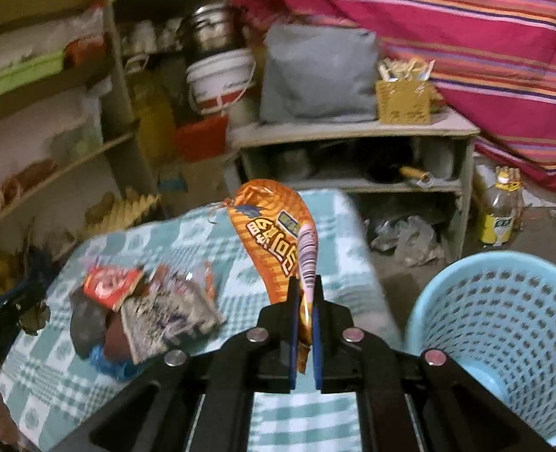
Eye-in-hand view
Is the orange snack packet at column 272, row 232 nearer the camera than the grey cushion at column 320, row 72 is? Return JSON.
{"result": true}

Estimate how far from the lens the bottle at column 499, row 211 is. Use cm. Return JSON.
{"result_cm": 77.7}

If you stretched a string from the orange snack packet at column 272, row 232 straight to the spot at column 249, row 343, how long would it be in cm? Return JSON.
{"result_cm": 7.4}

Tell which is farther away: the spot at column 195, row 56 or the spot at column 298, row 405. Return JSON.
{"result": "spot at column 195, row 56"}

How much is the distance from the bottle at column 499, row 211 to the grey cushion at column 320, row 72 in cm? Return JSON.
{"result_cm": 85.9}

depth from camera for the spot at column 370, row 198
Use cm. Return JSON.
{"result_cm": 103.4}

